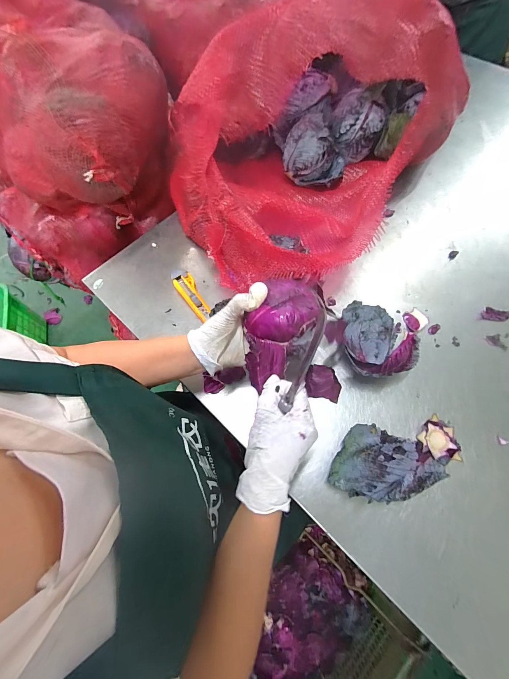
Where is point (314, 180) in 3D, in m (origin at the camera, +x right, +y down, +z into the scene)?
(0.134, -0.363, 0.644)

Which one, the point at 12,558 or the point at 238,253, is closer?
the point at 12,558

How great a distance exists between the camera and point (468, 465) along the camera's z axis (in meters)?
0.427

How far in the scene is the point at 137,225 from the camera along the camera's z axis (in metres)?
0.701

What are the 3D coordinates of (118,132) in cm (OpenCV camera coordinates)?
(-23.3, -35.4, 47.8)

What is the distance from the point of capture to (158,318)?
1.796 ft

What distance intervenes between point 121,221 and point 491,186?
0.865m

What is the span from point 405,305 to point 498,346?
0.165 meters

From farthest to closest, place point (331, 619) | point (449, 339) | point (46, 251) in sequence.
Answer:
point (331, 619) → point (46, 251) → point (449, 339)

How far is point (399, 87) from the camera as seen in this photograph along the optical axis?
56.0 cm

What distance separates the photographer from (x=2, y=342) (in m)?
0.233

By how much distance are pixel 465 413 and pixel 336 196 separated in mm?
486

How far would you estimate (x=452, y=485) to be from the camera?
41.8 centimetres

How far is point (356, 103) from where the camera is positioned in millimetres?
591

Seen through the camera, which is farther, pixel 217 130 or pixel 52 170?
pixel 217 130

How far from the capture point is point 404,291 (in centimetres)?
55.4

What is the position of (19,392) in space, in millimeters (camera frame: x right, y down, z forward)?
(-187, 42, 220)

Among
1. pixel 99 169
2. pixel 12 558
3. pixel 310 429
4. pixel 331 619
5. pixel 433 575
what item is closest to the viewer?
pixel 12 558

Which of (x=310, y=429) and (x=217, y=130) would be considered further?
(x=217, y=130)

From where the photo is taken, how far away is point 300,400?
323mm

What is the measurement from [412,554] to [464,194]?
71.8 cm

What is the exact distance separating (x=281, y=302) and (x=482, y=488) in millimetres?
403

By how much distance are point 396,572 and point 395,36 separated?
88.4cm
